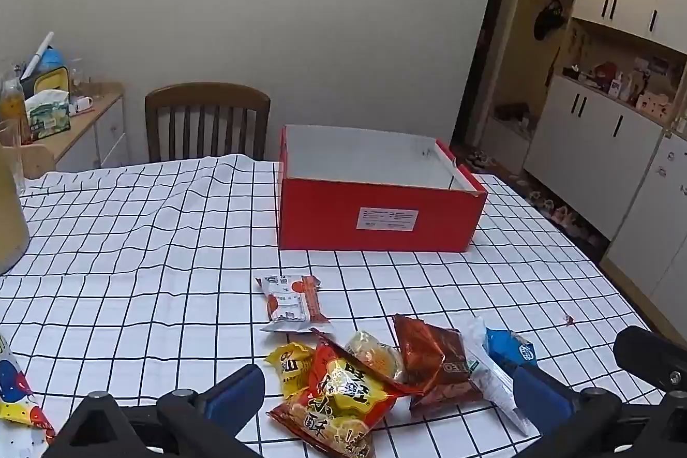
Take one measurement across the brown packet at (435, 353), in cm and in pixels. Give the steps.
Real span ≈ 7.4 cm
Endpoints: (429, 324), (446, 404)
Span in pixels = sqrt((446 - 429)^2 + (404 - 324)^2) = 82 px
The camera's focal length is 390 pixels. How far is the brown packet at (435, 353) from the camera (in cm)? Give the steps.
Depth = focal length * real span / span in pixels = 390 * 7.4 / 82 = 35.2 cm
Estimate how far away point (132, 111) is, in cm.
100.6
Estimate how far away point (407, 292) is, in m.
0.48
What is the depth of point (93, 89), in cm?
84.7
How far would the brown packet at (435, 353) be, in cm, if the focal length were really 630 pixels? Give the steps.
Depth = focal length * real span / span in pixels = 630 * 7.4 / 82 = 56.9 cm
